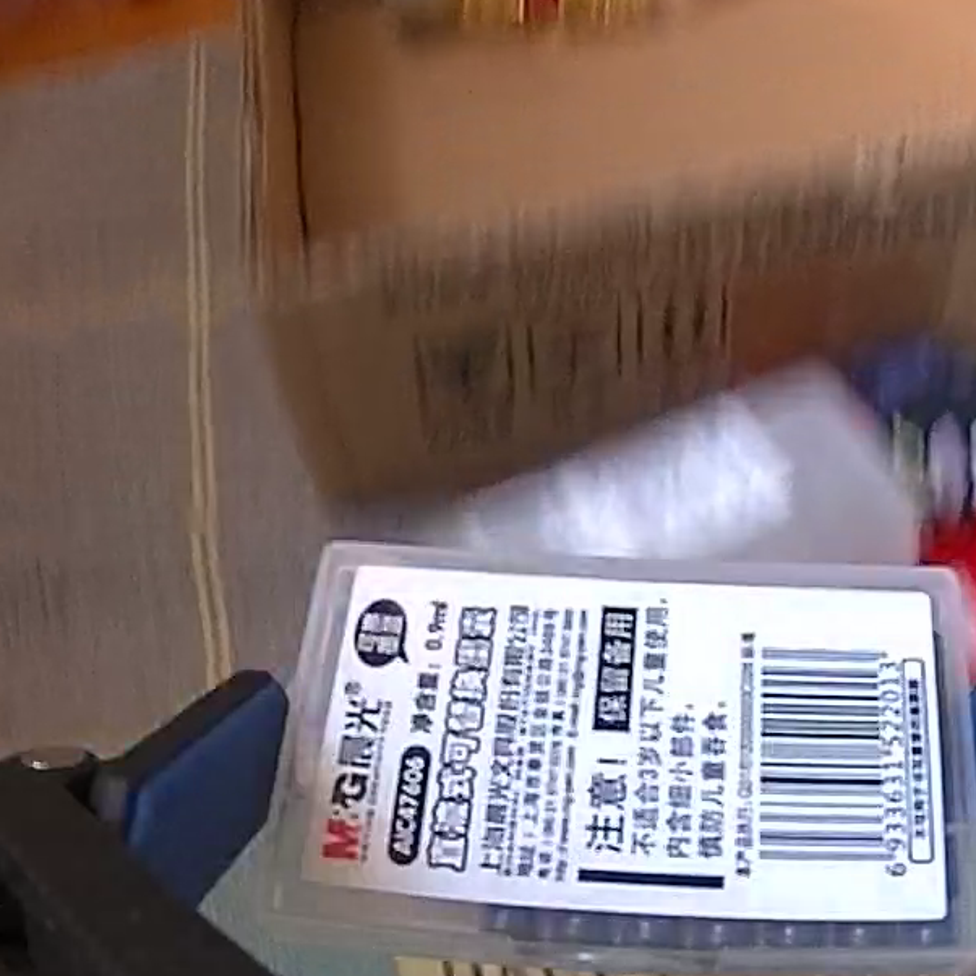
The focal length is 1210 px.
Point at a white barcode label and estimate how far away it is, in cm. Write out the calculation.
Pixel: (634, 748)
Endpoints: (322, 730), (939, 760)
Apparent span = √((939 − 322)² + (760 − 730)²) = 618 px
Real span ≈ 7.3 cm
Depth = focal length × real span / apparent span = 1210 × 7.3 / 618 = 14.3 cm
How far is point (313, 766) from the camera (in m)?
0.135
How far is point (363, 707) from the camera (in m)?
0.139
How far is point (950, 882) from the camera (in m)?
0.123
